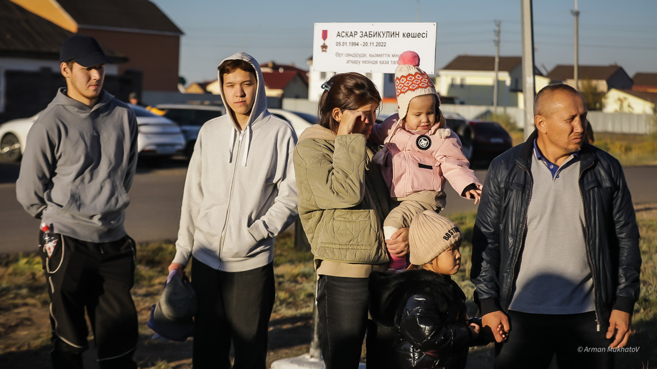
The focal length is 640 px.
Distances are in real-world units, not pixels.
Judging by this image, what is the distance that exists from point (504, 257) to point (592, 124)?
51.4 meters

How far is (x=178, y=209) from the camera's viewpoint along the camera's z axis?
33.3ft

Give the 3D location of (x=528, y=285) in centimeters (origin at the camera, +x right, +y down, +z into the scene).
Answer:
(92, 46, 294)

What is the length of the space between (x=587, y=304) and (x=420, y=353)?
0.80 meters

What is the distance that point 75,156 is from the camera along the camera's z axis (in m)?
3.60

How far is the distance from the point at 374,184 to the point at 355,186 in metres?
0.27

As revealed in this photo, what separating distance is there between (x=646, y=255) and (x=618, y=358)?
141 inches

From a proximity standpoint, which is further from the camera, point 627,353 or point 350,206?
point 627,353

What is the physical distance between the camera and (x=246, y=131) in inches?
136

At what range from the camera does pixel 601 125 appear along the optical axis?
51156mm

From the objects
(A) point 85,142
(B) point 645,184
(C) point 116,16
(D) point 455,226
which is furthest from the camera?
(C) point 116,16

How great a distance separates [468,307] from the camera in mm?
5855

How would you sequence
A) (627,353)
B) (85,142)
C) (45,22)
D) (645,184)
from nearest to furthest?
(85,142), (627,353), (645,184), (45,22)

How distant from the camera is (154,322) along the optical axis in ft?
10.8

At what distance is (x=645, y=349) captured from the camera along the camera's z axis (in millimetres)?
4770

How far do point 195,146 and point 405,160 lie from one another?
1.23m

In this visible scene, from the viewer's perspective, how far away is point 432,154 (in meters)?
3.04

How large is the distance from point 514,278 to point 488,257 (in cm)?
15

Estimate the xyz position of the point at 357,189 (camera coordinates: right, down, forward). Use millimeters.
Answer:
(129, 23, 2816)

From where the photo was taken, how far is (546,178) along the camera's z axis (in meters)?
2.91

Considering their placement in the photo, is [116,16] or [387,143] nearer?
[387,143]

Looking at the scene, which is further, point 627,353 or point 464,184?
point 627,353

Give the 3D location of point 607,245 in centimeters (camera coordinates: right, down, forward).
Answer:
(123, 27, 281)
